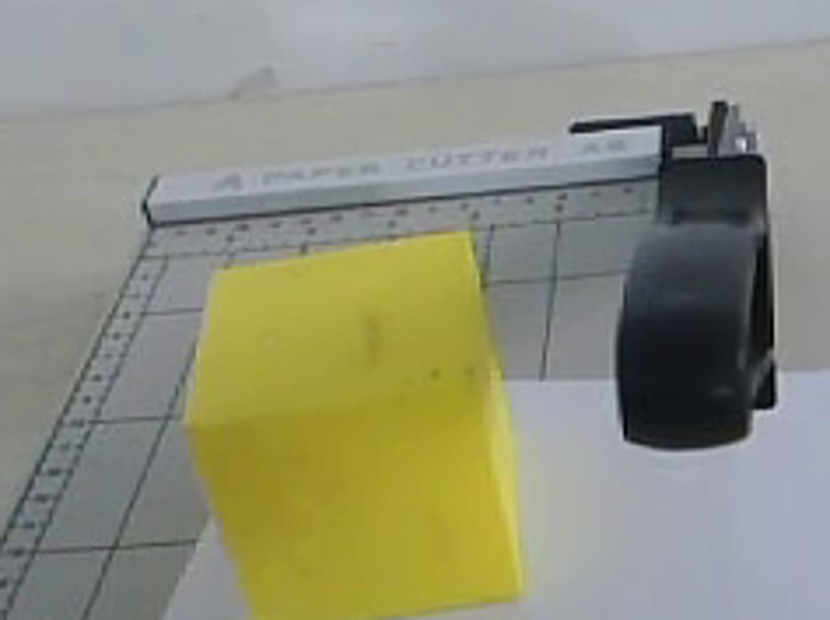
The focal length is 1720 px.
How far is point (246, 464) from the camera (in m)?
0.350
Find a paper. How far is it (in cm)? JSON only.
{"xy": [751, 562], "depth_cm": 37.5}
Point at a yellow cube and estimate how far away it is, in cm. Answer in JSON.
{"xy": [344, 404], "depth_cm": 34.4}
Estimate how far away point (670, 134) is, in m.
0.529
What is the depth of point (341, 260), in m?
0.387
